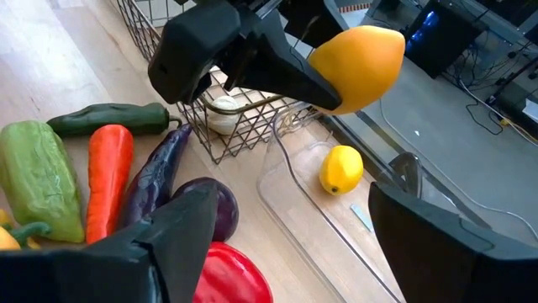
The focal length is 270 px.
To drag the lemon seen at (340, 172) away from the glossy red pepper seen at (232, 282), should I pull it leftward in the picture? no
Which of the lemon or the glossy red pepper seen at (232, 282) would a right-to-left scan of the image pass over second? the glossy red pepper
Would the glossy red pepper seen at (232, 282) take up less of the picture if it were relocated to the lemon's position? yes
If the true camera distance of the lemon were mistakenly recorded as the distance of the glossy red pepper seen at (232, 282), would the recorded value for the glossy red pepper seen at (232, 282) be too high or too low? too high
